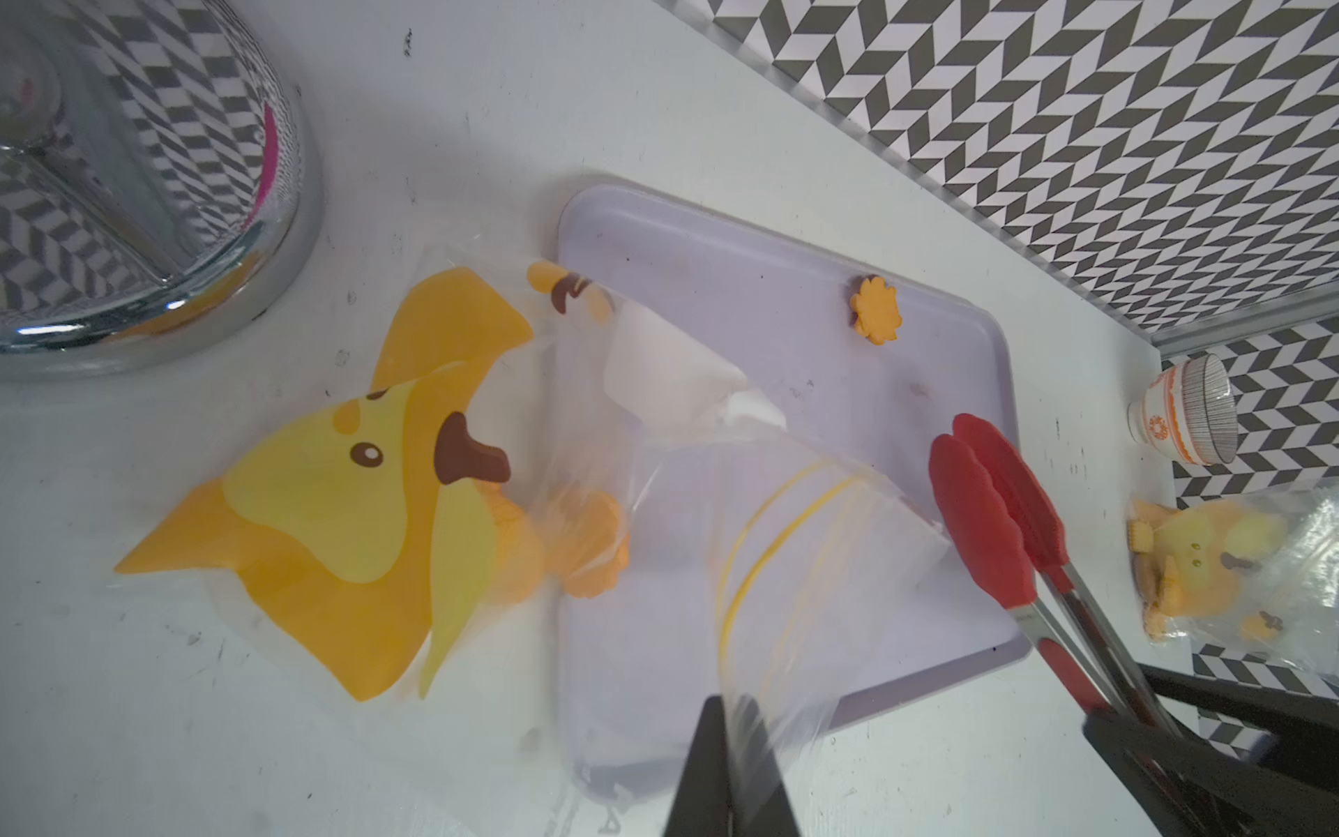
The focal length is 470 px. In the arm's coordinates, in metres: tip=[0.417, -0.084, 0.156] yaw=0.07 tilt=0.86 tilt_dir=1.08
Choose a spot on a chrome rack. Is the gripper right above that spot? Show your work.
Chrome rack: pixel (144, 217)
Where the gripper would land: (541, 623)
Gap right in the image ~ -0.134 m
Gap up in the image ~ 0.125 m
Image right, in the arm's axes = (cos(yaw), sin(yaw)) = (cos(0.07), sin(0.07)) = (0.998, 0.070)
Image up, in the arm's axes = (-sin(yaw), cos(yaw)) = (-0.070, 0.998)
Move = gap right * image right + gap up * image up = -0.134 * (0.998, 0.070) + 0.125 * (-0.070, 0.998) = (-0.142, 0.115) m
New position = tip + move = (0.417, -0.084) + (-0.142, 0.115) = (0.275, 0.031) m
Length of the move = sqrt((-0.142)**2 + 0.115**2) = 0.183 m
Lined up (within 0.02 m)? 0.183 >= 0.02, so no
